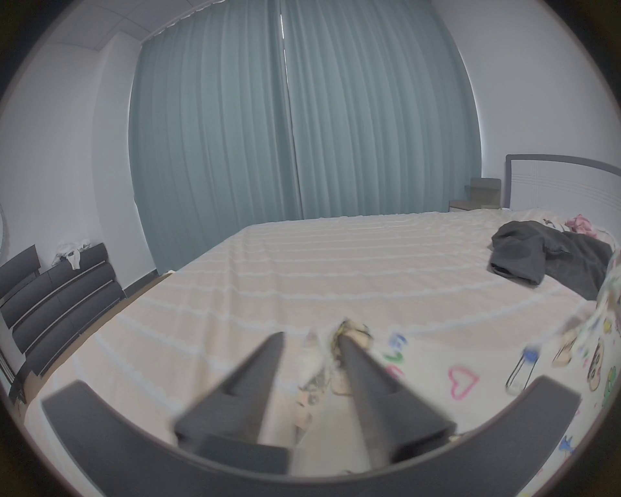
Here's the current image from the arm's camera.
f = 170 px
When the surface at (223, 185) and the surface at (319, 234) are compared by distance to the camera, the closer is the surface at (319, 234).
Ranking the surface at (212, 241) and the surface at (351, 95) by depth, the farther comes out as the surface at (212, 241).
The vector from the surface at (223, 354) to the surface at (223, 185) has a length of 1296 mm.
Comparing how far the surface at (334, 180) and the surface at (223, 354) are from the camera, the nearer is the surface at (223, 354).
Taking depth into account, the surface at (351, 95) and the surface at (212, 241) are 1592 mm apart.
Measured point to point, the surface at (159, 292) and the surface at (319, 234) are 565 mm apart.
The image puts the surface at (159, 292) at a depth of 336 mm.
